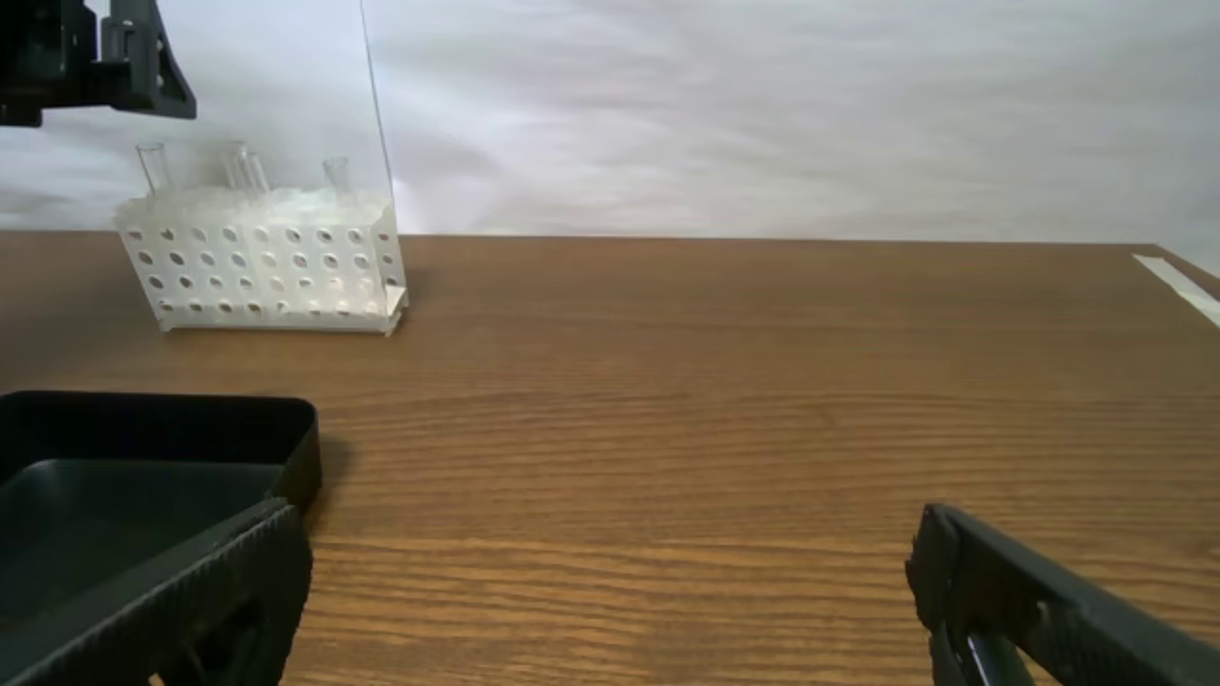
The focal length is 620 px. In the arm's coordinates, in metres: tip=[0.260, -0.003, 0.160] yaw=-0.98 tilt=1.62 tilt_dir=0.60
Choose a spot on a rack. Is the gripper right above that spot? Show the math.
Rack: pixel (267, 267)
Going straight down, the gripper lands: below the picture
Error right in the picture ≈ -0.266 m
Error up in the picture ≈ 0.321 m
Picture right, in the arm's axes = (cos(yaw), sin(yaw)) = (cos(-0.98), sin(-0.98)) = (0.557, -0.830)
Picture up, in the arm's axes = (-sin(yaw), cos(yaw)) = (0.830, 0.557)
Move = error right × picture right + error up × picture up = -0.266 × (0.557, -0.830) + 0.321 × (0.830, 0.557) = (0.118, 0.400) m
New position = tip + move = (0.260, -0.003) + (0.118, 0.400) = (0.378, 0.397) m
Length of the move = √(0.118² + 0.400²) = 0.417 m
Lined up (within 0.02 m)? 0.417 ≥ 0.02, so no
